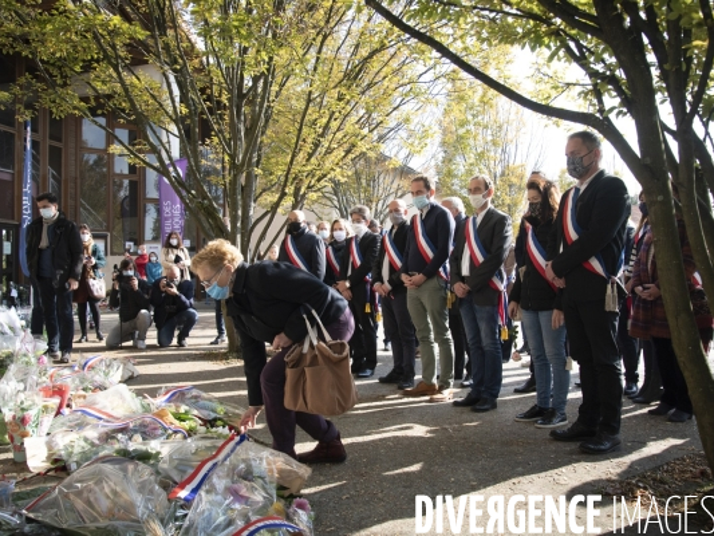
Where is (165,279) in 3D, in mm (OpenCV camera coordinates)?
(-3226, 192, 11273)

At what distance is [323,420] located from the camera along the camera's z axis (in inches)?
185

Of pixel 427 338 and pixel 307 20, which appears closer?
pixel 427 338

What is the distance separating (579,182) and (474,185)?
1.41 metres

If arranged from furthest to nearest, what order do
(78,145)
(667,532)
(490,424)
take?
(78,145)
(490,424)
(667,532)

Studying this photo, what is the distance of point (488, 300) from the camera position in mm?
6093

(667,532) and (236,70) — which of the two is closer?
(667,532)

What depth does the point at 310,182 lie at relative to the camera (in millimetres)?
11092

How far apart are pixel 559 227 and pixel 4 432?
14.8 feet

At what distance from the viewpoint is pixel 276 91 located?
1060cm

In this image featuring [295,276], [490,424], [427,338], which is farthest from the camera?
[427,338]

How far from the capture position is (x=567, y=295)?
16.0 ft

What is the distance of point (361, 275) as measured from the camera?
849 cm

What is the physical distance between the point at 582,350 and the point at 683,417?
1390 millimetres

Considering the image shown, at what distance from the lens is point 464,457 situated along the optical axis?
15.4 feet

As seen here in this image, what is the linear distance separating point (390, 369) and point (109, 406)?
14.3 ft

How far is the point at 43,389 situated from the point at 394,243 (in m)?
3.81

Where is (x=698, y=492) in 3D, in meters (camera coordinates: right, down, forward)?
(1.95, 1.28, 3.79)

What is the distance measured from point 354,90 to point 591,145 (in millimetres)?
5469

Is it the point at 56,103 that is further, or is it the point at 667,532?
the point at 56,103

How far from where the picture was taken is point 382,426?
18.6 feet

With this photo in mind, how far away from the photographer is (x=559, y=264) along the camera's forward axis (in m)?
4.78

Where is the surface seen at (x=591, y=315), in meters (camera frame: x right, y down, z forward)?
(1.66, 0.34, 4.71)
